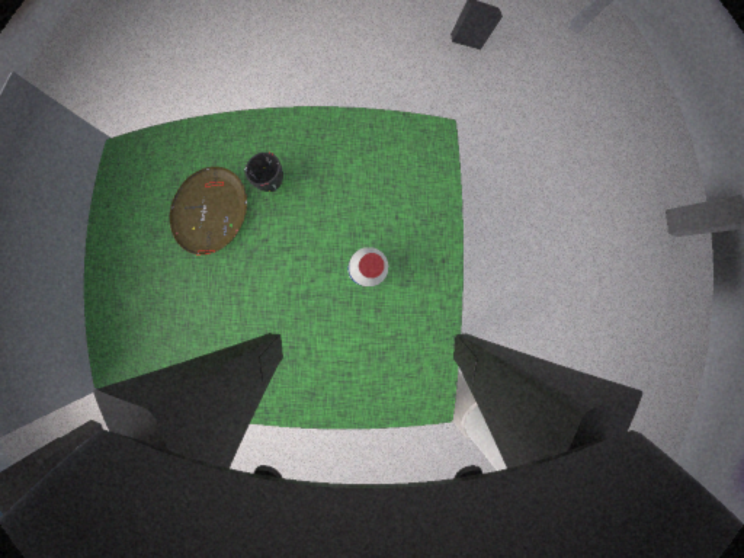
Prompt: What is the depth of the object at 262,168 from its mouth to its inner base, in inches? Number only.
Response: 2.0

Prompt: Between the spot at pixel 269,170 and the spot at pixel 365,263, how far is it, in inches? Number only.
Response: 9.6

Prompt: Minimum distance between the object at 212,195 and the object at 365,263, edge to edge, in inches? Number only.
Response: 7.2

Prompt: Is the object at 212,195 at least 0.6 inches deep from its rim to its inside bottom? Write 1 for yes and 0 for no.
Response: 0

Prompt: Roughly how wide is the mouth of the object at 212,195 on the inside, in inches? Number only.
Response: 5.9

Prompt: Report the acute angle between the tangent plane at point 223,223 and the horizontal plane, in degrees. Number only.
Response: 0

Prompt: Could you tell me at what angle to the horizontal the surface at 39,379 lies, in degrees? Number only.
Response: 90

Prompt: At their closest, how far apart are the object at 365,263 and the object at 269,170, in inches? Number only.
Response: 6.3

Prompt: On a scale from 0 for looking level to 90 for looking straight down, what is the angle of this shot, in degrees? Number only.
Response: 84

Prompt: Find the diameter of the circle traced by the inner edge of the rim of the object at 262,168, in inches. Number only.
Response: 1.9

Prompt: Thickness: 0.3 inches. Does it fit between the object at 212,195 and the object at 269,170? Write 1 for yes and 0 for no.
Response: 1

